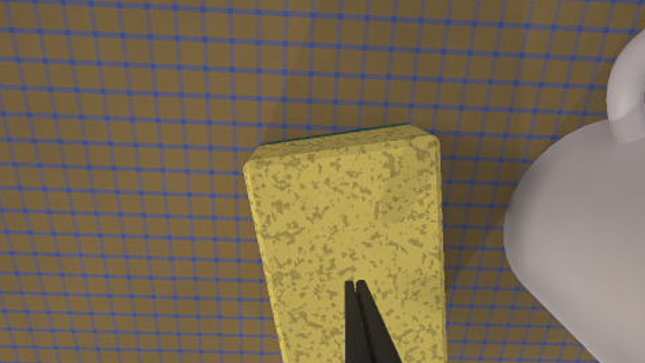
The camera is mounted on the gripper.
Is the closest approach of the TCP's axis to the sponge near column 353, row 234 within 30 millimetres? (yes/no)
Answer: Yes.
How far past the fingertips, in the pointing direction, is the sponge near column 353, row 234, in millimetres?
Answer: 13 millimetres.
